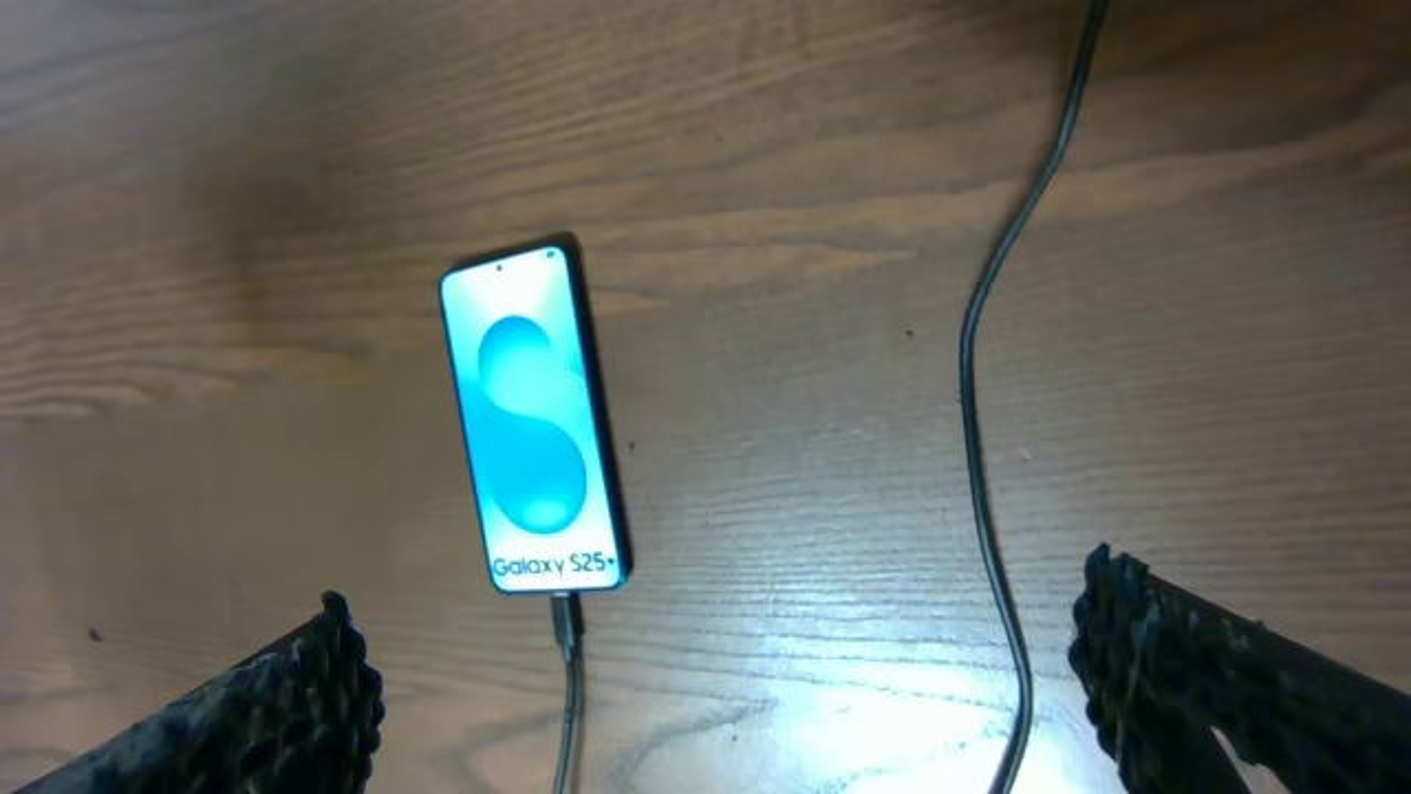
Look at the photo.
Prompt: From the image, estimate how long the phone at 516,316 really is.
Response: 15.8 cm

